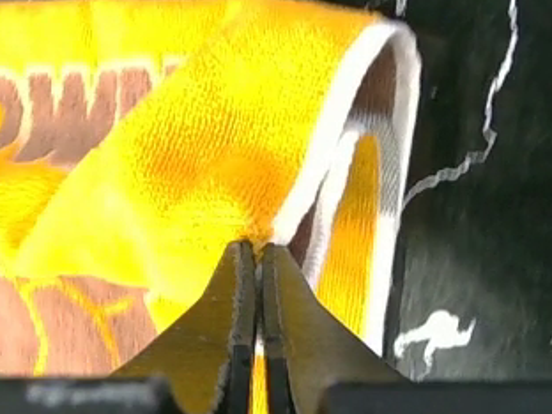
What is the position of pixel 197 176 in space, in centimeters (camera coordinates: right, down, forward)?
(-1.8, -0.7, 15.8)

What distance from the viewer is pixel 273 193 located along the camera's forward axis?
0.500 ft

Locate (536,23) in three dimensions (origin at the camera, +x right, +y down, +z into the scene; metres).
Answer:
(0.066, -0.046, 0.173)

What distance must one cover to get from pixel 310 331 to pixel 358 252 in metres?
0.093

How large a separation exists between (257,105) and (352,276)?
0.187 feet

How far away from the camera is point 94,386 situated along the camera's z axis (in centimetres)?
3.4

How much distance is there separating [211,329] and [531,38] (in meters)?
0.123

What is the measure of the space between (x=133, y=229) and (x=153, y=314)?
0.234 feet

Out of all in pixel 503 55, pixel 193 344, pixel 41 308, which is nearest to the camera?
pixel 193 344

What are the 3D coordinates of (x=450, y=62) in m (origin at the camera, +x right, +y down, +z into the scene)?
(0.047, -0.039, 0.184)

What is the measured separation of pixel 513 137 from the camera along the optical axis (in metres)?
0.180

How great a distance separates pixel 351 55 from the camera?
15.5 centimetres

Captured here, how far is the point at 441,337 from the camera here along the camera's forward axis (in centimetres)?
19.6

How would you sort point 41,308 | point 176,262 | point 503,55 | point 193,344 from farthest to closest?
point 41,308 > point 503,55 > point 176,262 > point 193,344

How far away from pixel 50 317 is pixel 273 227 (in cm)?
12.7

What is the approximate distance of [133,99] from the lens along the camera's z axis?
7.82 inches

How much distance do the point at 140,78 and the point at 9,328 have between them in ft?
0.370

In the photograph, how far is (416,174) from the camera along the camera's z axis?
19.2 cm

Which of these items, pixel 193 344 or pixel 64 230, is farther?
pixel 64 230

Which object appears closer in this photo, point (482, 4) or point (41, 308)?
point (482, 4)

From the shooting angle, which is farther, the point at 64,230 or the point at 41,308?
the point at 41,308

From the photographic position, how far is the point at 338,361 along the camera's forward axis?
85 millimetres

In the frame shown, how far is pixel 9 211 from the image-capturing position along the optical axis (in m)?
0.197
